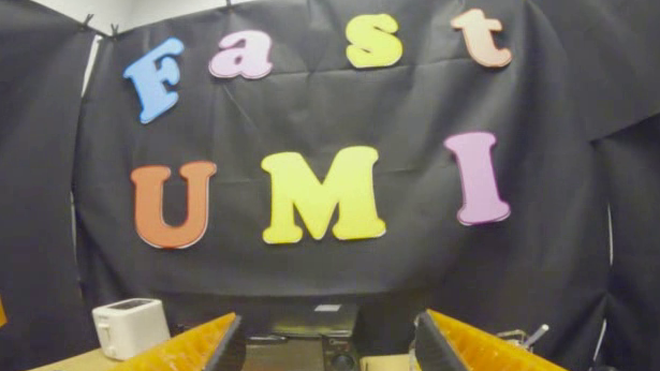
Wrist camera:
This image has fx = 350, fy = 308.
Q: How far from the camera would you say the surface at (565, 261) is, in centimeters?
A: ~84.0 centimeters
Q: Depth check: which is nearer the camera, the oven at (301, 366) or the surface at (439, 132)?
A: the oven at (301, 366)
Q: From the viewpoint of this shot, is the surface at (260, 38) under 180 centimeters away? Answer yes or no.
A: yes
Q: Quick check: how far is the surface at (439, 132) from the oven at (301, 366), in centimeters?
A: ~82.2 centimeters
Q: What's the straight distance from the surface at (387, 9) over to the surface at (565, 261), in centimeters?
A: ~117.2 centimeters
